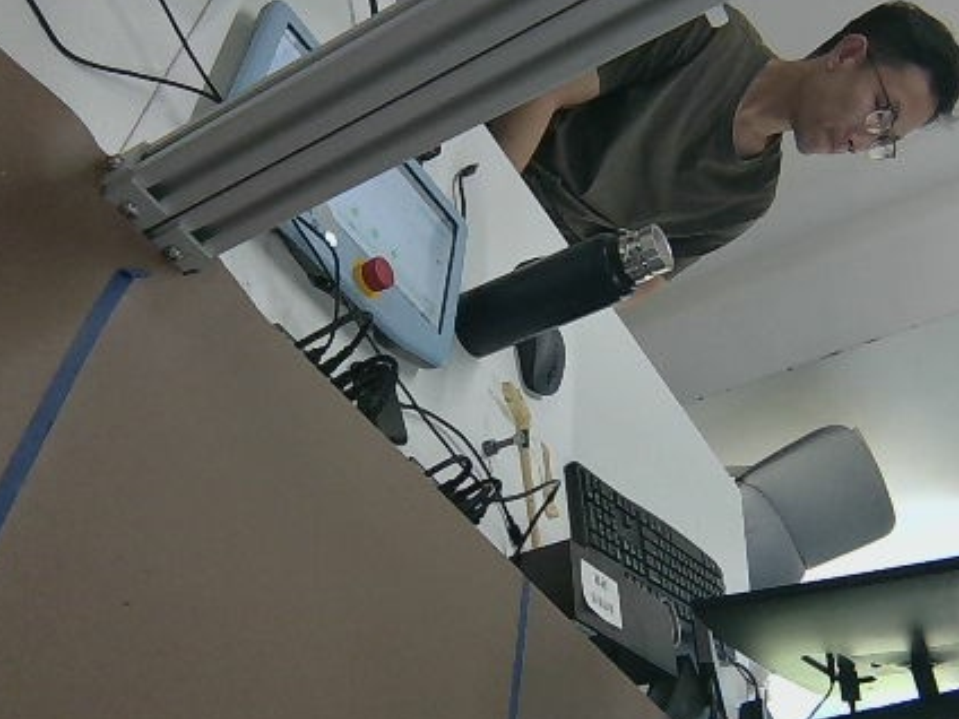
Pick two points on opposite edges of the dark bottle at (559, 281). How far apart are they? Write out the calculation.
Physical size ≈ 6.5 cm
Edges: (549, 256), (574, 317)
Size in the image = √((574 - 549)² + (317 - 256)²) = 66 px
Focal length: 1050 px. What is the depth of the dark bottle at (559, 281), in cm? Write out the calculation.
Depth = focal length × physical size / size in the image = 1050 × 6.5 / 66 = 103.4 cm
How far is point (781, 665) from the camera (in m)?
1.177
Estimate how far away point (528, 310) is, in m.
1.045
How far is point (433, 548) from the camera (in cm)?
71.9
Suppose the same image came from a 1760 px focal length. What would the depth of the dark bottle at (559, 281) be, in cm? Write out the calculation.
Depth = focal length × physical size / size in the image = 1760 × 6.5 / 66 = 173.3 cm
